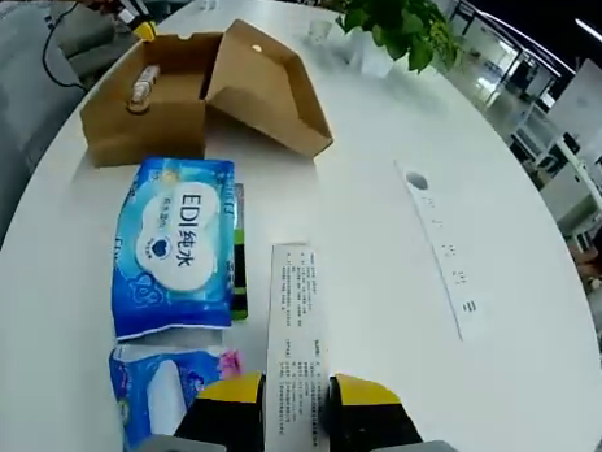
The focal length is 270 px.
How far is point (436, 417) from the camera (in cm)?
22.1
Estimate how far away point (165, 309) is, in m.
0.192
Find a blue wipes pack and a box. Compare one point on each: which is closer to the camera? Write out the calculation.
Blue wipes pack: at (175, 227), depth ≈ 22.6 cm
Box: at (296, 351), depth ≈ 11.6 cm
Comparison: 11.6 < 22.6
Closer: box
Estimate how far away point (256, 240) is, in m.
0.280
